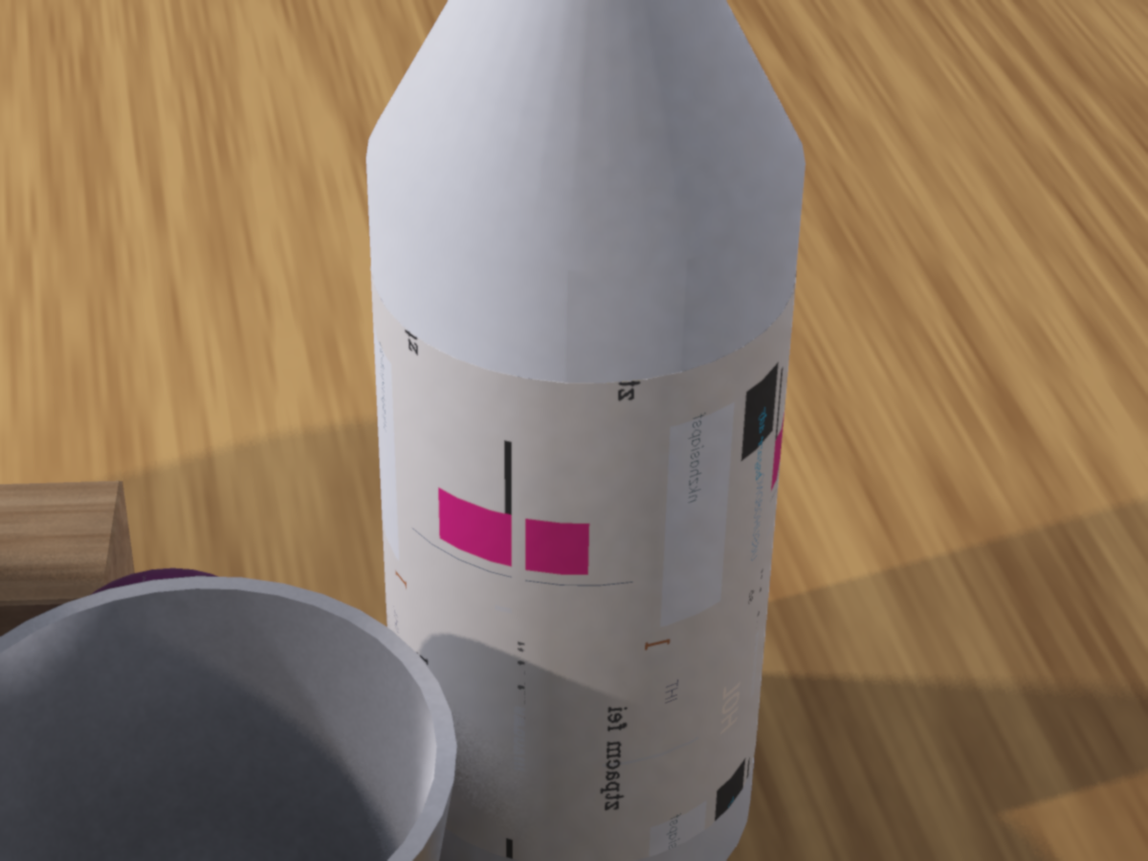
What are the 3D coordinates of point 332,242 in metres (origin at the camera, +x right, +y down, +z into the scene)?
(-0.064, -0.050, 0.610)

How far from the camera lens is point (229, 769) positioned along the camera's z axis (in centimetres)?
38.6

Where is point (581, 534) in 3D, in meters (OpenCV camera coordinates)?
(0.001, 0.017, 0.367)

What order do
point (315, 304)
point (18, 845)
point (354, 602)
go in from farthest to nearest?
point (315, 304) > point (354, 602) > point (18, 845)

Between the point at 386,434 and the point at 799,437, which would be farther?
the point at 799,437

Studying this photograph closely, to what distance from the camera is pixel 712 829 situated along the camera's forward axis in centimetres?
42.5

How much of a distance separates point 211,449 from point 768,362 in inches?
8.11

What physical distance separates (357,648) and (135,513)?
16.7 centimetres

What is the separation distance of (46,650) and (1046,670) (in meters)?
0.218

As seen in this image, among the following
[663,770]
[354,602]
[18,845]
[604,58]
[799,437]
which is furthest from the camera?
[799,437]

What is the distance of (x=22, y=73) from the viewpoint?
0.683 metres

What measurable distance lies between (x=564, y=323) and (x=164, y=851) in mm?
122

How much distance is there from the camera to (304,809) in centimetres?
38.7

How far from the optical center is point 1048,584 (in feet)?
1.648

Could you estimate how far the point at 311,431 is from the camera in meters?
0.543

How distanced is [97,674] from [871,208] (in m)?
0.319

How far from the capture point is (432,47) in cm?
35.0

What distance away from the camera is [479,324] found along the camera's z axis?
34.8 cm

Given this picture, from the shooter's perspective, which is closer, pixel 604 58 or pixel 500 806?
pixel 604 58

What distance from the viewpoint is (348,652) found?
0.366 m

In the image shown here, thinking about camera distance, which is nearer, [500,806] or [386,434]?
[386,434]

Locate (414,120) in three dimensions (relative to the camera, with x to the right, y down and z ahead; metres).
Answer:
(-0.024, -0.047, 0.349)

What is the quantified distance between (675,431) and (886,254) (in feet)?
0.864
